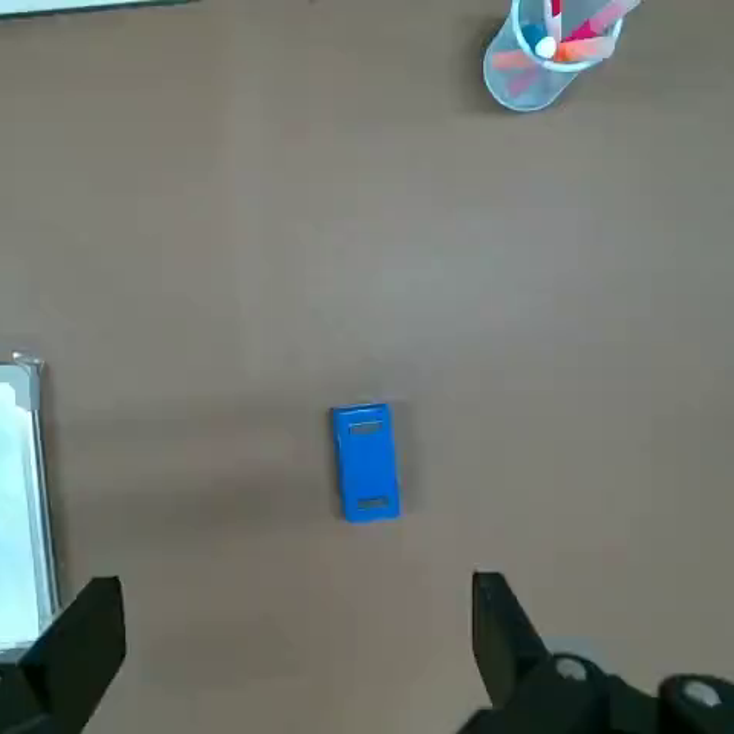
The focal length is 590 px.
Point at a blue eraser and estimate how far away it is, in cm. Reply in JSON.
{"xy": [361, 427], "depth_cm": 54.9}
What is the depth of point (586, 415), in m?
0.581
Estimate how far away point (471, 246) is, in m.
0.572
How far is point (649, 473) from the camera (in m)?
0.584
